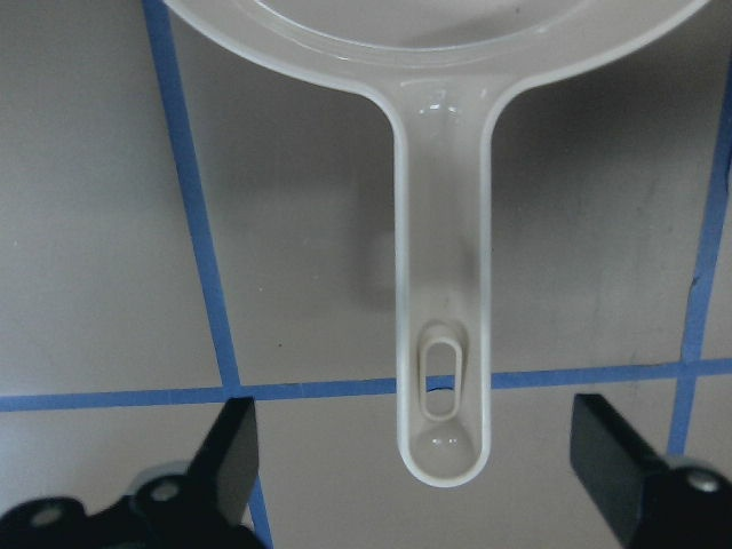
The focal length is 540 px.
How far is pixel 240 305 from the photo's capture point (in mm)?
265

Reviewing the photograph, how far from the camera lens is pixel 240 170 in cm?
23.9

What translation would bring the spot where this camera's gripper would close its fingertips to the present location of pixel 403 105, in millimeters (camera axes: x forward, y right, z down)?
(33, -1, -99)

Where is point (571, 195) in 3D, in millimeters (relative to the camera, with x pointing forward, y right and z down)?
(241, 88, -35)

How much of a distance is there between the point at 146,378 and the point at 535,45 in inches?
9.63

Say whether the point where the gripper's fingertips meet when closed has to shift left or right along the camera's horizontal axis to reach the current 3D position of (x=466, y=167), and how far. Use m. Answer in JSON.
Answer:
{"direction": "right", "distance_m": 0.026}

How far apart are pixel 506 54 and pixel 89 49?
17.1 cm

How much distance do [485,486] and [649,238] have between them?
0.536ft

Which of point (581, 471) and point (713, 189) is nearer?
point (581, 471)

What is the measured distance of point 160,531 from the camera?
86mm

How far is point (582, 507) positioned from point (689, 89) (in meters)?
0.23

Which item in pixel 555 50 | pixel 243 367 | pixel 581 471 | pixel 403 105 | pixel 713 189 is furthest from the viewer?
pixel 243 367

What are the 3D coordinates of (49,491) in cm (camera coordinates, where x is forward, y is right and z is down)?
(31.2, -19.1, 12.8)

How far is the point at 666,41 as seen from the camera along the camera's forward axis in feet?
0.71

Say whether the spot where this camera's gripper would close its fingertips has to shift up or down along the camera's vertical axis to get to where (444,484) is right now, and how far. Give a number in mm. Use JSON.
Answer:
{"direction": "down", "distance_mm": 31}

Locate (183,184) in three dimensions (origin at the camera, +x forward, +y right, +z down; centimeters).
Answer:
(24.2, -8.7, -4.0)

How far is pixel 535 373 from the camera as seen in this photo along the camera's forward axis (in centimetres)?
27.7

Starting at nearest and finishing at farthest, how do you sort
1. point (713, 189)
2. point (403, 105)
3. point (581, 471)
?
point (581, 471) < point (403, 105) < point (713, 189)

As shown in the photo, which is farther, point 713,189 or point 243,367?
point 243,367

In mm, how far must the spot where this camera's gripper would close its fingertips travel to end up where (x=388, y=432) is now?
142

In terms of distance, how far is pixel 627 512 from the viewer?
112 millimetres

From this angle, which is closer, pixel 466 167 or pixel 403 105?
pixel 403 105

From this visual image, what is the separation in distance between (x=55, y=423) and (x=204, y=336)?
0.10 meters

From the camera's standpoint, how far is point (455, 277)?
241mm

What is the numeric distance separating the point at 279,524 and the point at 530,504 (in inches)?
5.85

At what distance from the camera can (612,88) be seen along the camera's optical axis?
224 millimetres

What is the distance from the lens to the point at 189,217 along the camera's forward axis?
0.814ft
